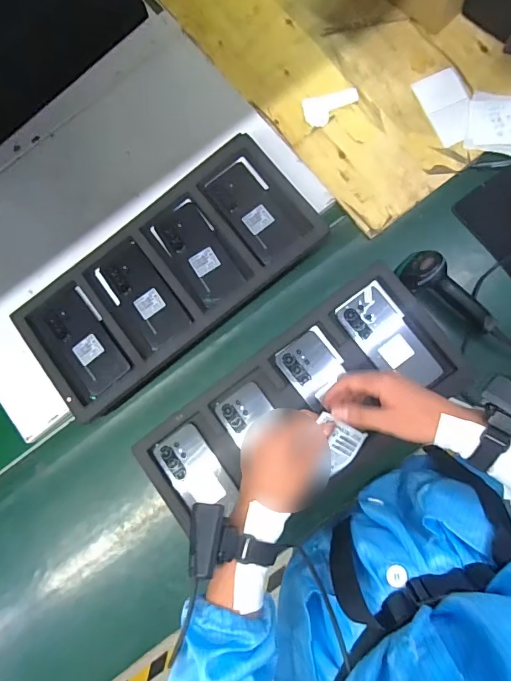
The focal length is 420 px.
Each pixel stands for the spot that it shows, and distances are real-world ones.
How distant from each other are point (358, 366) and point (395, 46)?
2.057 feet

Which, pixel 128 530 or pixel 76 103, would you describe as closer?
pixel 128 530

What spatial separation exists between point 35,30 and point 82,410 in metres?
0.676

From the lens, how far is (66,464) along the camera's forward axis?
74.1 centimetres

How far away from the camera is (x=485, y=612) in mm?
304

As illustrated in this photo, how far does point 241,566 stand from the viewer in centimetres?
43.0

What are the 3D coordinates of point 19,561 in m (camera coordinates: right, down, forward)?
(-0.419, 0.392, 0.747)

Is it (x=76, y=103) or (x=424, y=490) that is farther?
(x=76, y=103)

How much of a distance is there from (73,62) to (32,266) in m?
0.405

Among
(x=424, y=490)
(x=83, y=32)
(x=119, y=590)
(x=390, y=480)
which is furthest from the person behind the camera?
(x=83, y=32)

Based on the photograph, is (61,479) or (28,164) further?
(28,164)

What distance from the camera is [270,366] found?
654 millimetres

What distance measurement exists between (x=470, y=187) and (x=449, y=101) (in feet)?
0.547

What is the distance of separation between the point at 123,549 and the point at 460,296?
2.302 ft

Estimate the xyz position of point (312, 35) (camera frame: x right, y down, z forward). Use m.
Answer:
(0.111, -0.594, 0.820)

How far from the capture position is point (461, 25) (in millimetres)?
799

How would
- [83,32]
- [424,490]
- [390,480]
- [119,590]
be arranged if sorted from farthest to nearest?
[83,32] > [119,590] > [390,480] > [424,490]

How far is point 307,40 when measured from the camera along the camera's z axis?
2.679 ft

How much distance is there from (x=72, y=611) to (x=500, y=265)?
93.9cm

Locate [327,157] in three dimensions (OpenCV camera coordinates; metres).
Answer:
(0.131, -0.335, 0.772)

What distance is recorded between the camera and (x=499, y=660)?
276 mm

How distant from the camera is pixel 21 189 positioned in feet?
2.683

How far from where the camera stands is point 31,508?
74.8 centimetres
